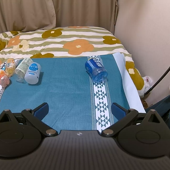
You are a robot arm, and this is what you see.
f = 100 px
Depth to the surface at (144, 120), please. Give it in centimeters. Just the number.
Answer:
6.7
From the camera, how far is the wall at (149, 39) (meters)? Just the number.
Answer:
0.665
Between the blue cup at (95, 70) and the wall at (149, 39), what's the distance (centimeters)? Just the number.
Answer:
72.6
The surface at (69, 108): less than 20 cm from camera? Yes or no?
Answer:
no
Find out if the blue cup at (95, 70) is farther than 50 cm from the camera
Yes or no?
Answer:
no
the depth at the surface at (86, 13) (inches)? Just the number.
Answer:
46.3
